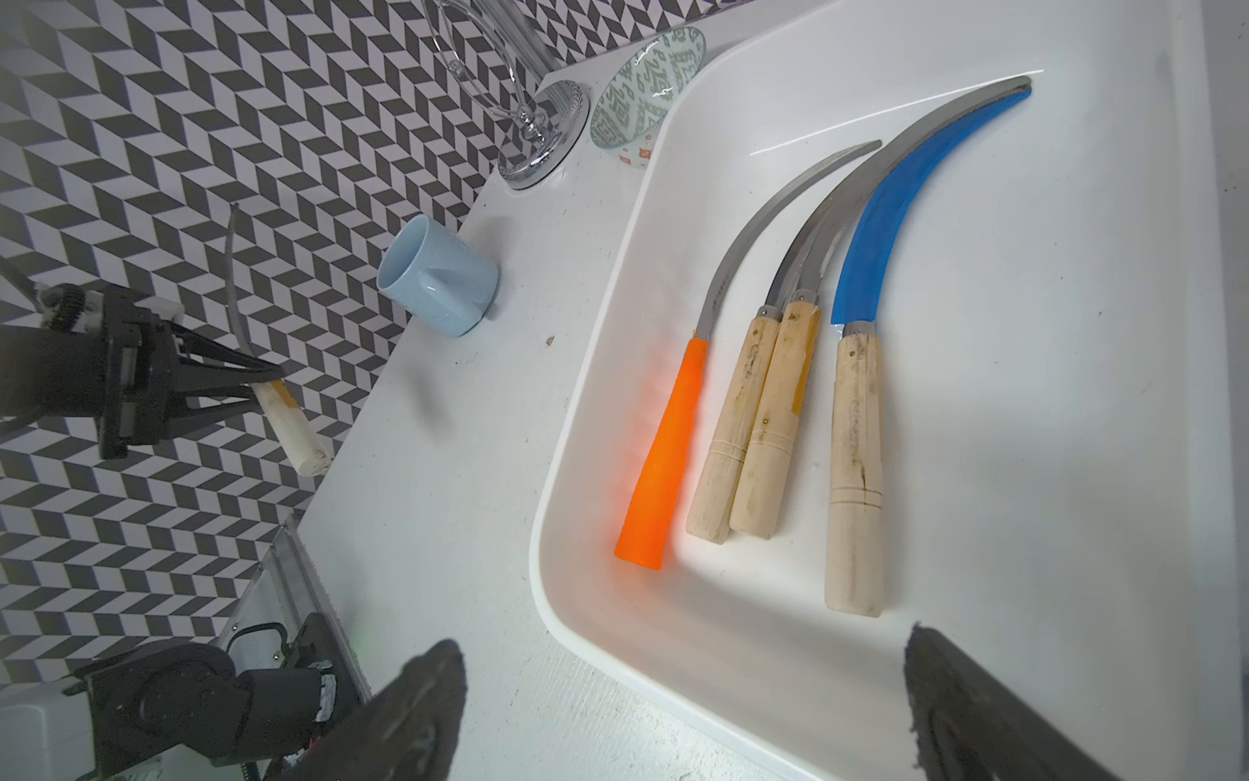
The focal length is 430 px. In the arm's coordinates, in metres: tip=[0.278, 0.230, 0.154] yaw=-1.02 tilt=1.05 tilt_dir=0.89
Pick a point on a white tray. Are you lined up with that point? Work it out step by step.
White tray: at (1051, 321)
Where the gripper would land, going straight down: (806, 658)
Offset right in the image ≈ 0.130 m
Offset up in the image ≈ 0.127 m
Image right, in the arm's axes = (cos(yaw), sin(yaw)) = (cos(-1.02), sin(-1.02)) = (0.523, -0.852)
Image up, in the arm's axes = (-sin(yaw), cos(yaw)) = (0.852, 0.523)
Move = offset right × image right + offset up × image up = 0.130 × (0.523, -0.852) + 0.127 × (0.852, 0.523) = (0.176, -0.044) m
Target = tip + move = (0.278, 0.230) + (0.176, -0.044) = (0.454, 0.186) m
Length of the move = √(0.176² + (-0.044)²) = 0.181 m
Lined up (within 0.02 m)? 0.181 ≥ 0.02, so no
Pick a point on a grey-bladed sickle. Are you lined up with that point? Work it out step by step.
Grey-bladed sickle: at (852, 153)
Where the gripper would land, going straight down: (806, 658)
Offset right in the image ≈ 0.075 m
Offset up in the image ≈ 0.280 m
Image right, in the arm's axes = (cos(yaw), sin(yaw)) = (cos(-1.02), sin(-1.02)) = (0.523, -0.852)
Image up, in the arm's axes = (-sin(yaw), cos(yaw)) = (0.852, 0.523)
Move = offset right × image right + offset up × image up = 0.075 × (0.523, -0.852) + 0.280 × (0.852, 0.523) = (0.278, 0.083) m
Target = tip + move = (0.278, 0.230) + (0.278, 0.083) = (0.556, 0.313) m
Length of the move = √(0.278² + 0.083²) = 0.290 m
Lined up (within 0.02 m)? 0.290 ≥ 0.02, so no
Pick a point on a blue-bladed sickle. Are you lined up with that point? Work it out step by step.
Blue-bladed sickle: at (856, 535)
Where the gripper would land, going straight down: (806, 658)
Offset right in the image ≈ 0.032 m
Offset up in the image ≈ 0.045 m
Image right, in the arm's axes = (cos(yaw), sin(yaw)) = (cos(-1.02), sin(-1.02)) = (0.523, -0.852)
Image up, in the arm's axes = (-sin(yaw), cos(yaw)) = (0.852, 0.523)
Move = offset right × image right + offset up × image up = 0.032 × (0.523, -0.852) + 0.045 × (0.852, 0.523) = (0.055, -0.004) m
Target = tip + move = (0.278, 0.230) + (0.055, -0.004) = (0.333, 0.226) m
Length of the move = √(0.055² + (-0.004)²) = 0.055 m
Lined up (within 0.02 m)? 0.055 ≥ 0.02, so no
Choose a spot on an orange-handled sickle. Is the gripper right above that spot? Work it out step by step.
Orange-handled sickle: at (652, 506)
Where the gripper would land, going straight down: (806, 658)
Offset right in the image ≈ -0.077 m
Offset up in the image ≈ 0.074 m
Image right, in the arm's axes = (cos(yaw), sin(yaw)) = (cos(-1.02), sin(-1.02)) = (0.523, -0.852)
Image up, in the arm's axes = (-sin(yaw), cos(yaw)) = (0.852, 0.523)
Move = offset right × image right + offset up × image up = -0.077 × (0.523, -0.852) + 0.074 × (0.852, 0.523) = (0.023, 0.104) m
Target = tip + move = (0.278, 0.230) + (0.023, 0.104) = (0.301, 0.334) m
Length of the move = √(0.023² + 0.104²) = 0.107 m
Lined up (within 0.02 m)? 0.107 ≥ 0.02, so no
